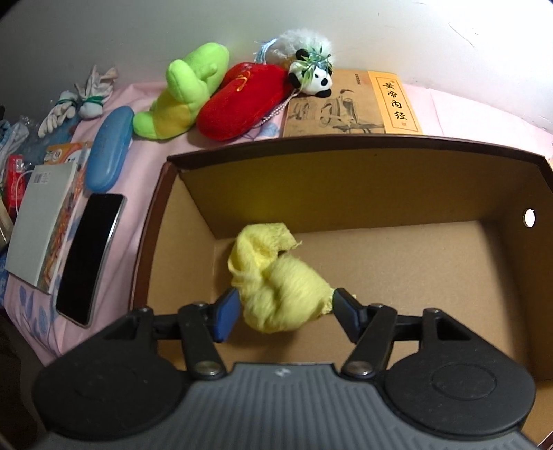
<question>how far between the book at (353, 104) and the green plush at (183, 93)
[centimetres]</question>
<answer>22.9 centimeters</answer>
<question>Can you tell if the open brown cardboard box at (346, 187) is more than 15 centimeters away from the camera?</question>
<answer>yes</answer>
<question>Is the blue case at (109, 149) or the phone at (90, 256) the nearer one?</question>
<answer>the phone</answer>
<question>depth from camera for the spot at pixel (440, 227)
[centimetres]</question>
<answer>23.3 centimeters</answer>
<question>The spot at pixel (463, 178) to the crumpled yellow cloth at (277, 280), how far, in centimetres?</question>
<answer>17.2 centimeters</answer>
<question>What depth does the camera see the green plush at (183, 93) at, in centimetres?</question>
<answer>27.3 centimeters</answer>
